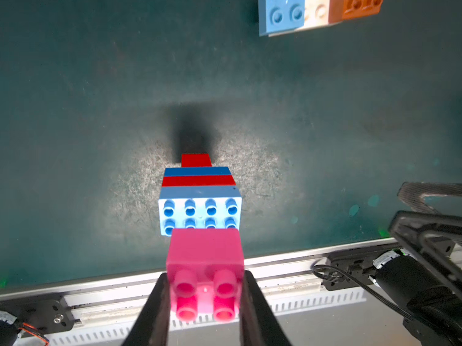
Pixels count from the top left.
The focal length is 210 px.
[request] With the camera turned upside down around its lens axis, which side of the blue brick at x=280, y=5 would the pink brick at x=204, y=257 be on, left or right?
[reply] right
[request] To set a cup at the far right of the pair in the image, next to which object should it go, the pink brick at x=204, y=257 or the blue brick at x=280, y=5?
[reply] the blue brick
